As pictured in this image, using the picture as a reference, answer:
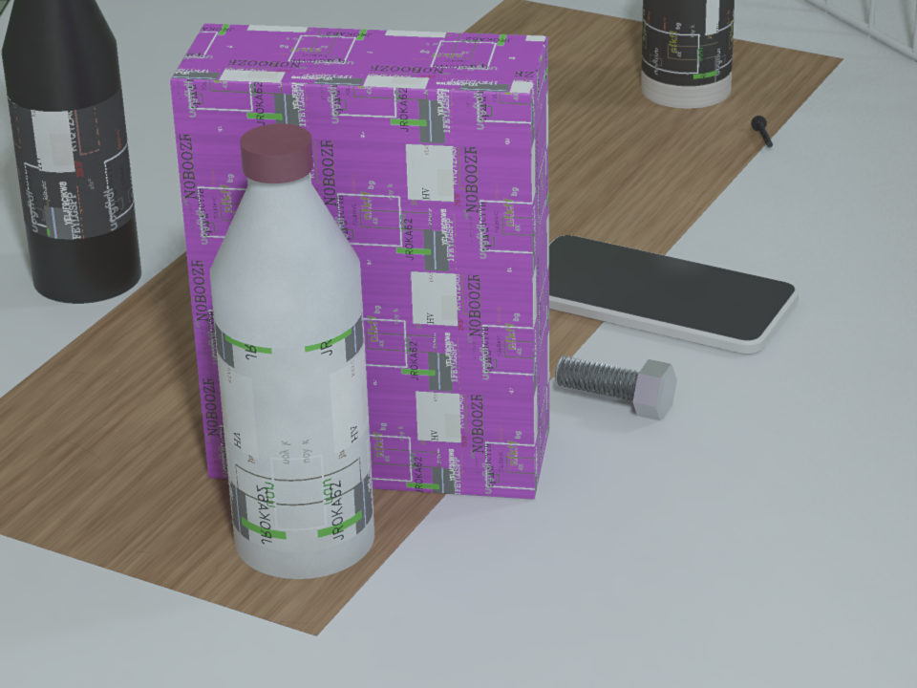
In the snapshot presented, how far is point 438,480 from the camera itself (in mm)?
1099

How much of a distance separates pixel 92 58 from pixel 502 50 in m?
0.27

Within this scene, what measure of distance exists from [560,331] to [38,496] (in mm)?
291

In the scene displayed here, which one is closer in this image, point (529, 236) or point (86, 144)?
point (529, 236)

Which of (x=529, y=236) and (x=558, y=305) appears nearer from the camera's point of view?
(x=529, y=236)

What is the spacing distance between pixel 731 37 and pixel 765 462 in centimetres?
41.1

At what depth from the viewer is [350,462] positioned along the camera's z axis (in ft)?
3.38

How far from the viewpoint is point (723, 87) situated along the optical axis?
1459 millimetres

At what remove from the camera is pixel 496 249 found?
1.03 meters

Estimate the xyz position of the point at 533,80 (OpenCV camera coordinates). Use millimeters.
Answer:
(32, -113, 1000)

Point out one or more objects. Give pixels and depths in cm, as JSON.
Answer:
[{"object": "phone", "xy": [667, 294], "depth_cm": 124.2}, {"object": "bolt", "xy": [760, 127], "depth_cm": 141.5}]

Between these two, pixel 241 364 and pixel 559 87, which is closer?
pixel 241 364

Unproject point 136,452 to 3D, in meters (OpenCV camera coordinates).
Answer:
(-0.158, 0.053, 1.140)

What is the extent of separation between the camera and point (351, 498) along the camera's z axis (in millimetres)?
1039

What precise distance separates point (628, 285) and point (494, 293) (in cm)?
22.3

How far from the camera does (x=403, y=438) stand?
1090 millimetres

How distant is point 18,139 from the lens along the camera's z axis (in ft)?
4.03

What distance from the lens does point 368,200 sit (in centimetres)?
102.6
